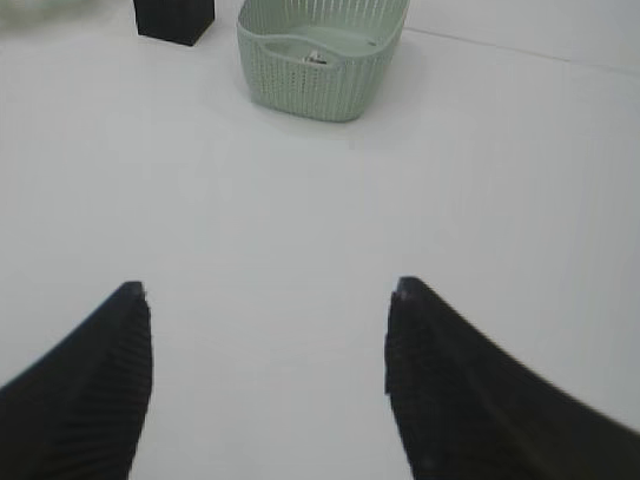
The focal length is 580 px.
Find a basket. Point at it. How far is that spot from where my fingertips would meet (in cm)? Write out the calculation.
Where the fingertips would meet: at (266, 296), depth: about 12.1 cm
Basket: at (321, 25), depth: about 71.9 cm
Ahead = object depth - fingertip depth = 71.9 - 12.1 = 59.8 cm
Right of the fingertips: about 6.2 cm
Down from the fingertips: about -21.1 cm
Straight-line distance = sqrt(ahead^2 + right^2 + down^2) = sqrt(59.8^2 + 6.2^2 + (-21.1)^2) = 63.7 cm
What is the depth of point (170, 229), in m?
0.48
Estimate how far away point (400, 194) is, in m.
0.52
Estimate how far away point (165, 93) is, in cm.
61.5
